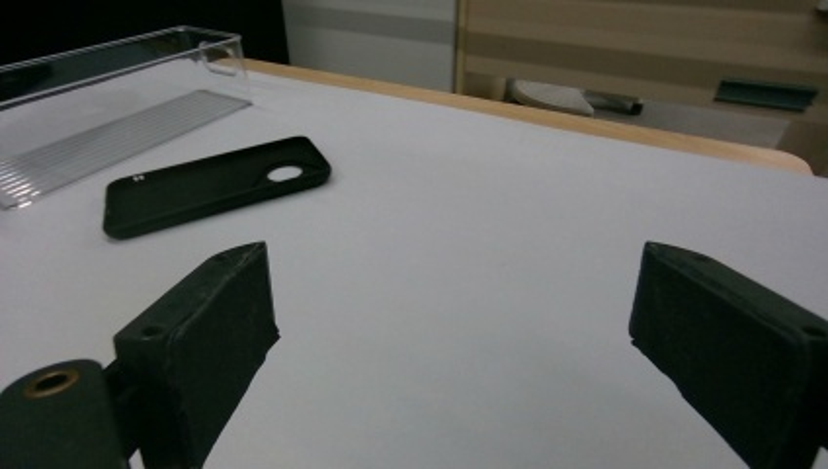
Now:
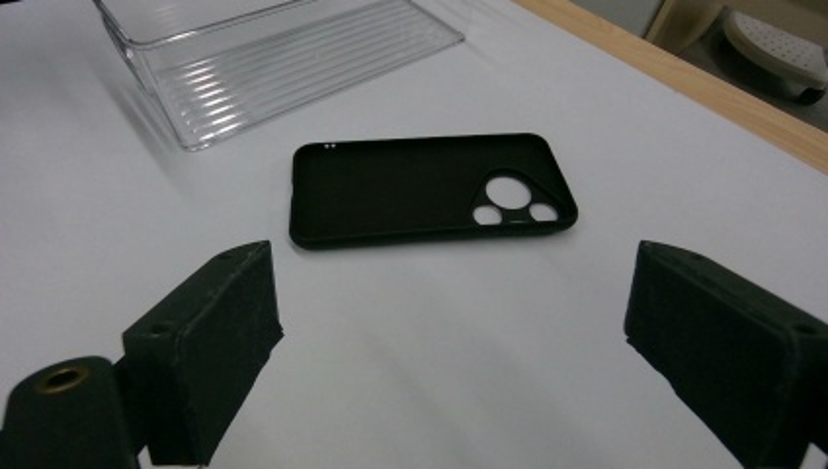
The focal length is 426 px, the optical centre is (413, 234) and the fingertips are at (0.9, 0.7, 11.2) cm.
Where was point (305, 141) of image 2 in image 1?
[116, 178]
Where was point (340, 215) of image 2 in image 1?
[148, 214]
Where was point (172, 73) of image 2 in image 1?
out of view
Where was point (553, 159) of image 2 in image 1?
[314, 146]
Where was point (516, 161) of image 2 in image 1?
[289, 155]
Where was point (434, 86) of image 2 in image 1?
[227, 133]
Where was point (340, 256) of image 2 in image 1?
[148, 236]
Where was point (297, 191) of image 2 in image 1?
[110, 206]
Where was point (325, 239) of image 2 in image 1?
[133, 224]
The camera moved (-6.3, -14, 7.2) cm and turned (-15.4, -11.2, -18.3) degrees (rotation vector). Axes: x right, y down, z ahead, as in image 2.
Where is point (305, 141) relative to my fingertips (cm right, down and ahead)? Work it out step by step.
Same point in image 1: (116, 178)
Lens distortion: small
Without the rotation = (116, 178) rotated by (15.4, 11.2, 18.3) degrees = (252, -11)
Disparity in y = -11 − 141 = -152 px
Pixels from centre = -11 − 234 = -245 px
Depth = (focal length × move down − pixels from centre × move ahead) ÷ disparity = (426 × (-14) − (-245) × 7.2) ÷ (-152) = (-5964 − (-1764)) ÷ (-152) = -4200 ÷ (-152) = 27.6 cm
Right of the camera = (x − centre x) × depth ÷ focal length = (305 − 413) × 27.6 ÷ 426 = -7.0 cm
Down from the camera = (y − centre y) × depth ÷ focal length = (141 − 234) × 27.6 ÷ 426 = -6.0 cm
Offset = (right, down, depth) − fingertips = (-7.0, -6.0, 27.6) − (0.9, 0.7, 11.2) = (-7.9, -6.7, 16.4) cm
Between the fingers? no
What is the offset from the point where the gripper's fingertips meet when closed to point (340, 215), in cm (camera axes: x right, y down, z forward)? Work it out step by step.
Same point in image 1: (148, 214)
Lens distortion: small
Without the rotation = (148, 214) rotated by (15.4, 11.2, 18.3) degrees = (273, 34)
Disparity in y = 34 − 215 = -181 px
Pixels from centre = 34 − 234 = -200 px
Depth = (focal length × move down − pixels from centre × move ahead) ÷ disparity = (426 × (-14) − (-200) × 7.2) ÷ (-181) = (-5964 − (-1440)) ÷ (-181) = -4524 ÷ (-181) = 25.0 cm
Right of the camera = (x − centre x) × depth ÷ focal length = (340 − 413) × 25.0 ÷ 426 = -4.3 cm
Down from the camera = (y − centre y) × depth ÷ focal length = (215 − 234) × 25.0 ÷ 426 = -1.1 cm
Offset = (right, down, depth) − fingertips = (-4.3, -1.1, 25.0) − (0.9, 0.7, 11.2) = (-5.2, -1.8, 13.8) cm
Between the fingers? no
